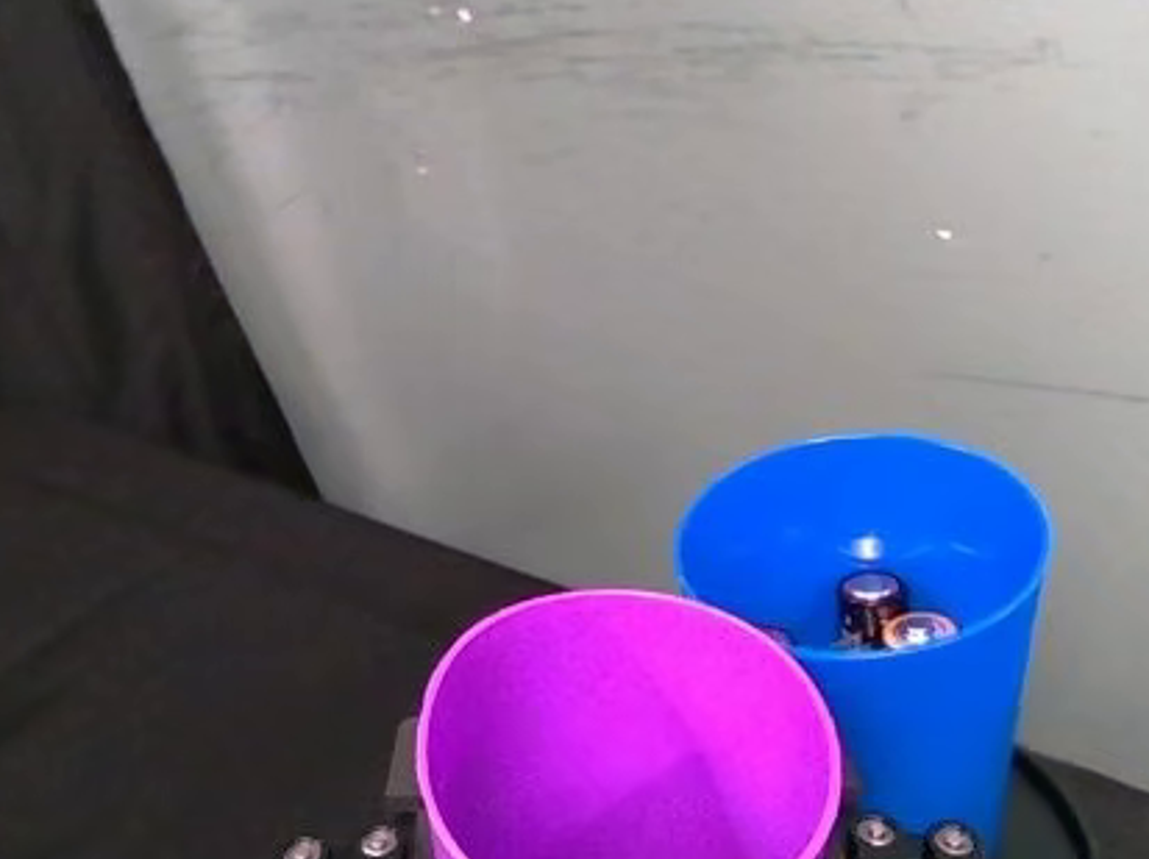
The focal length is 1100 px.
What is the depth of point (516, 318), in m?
0.871
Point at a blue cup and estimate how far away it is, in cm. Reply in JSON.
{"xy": [813, 512], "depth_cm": 22.7}
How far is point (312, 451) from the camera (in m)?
1.201
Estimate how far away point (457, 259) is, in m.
0.879
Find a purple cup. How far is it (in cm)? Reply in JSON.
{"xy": [630, 763], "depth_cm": 16.2}
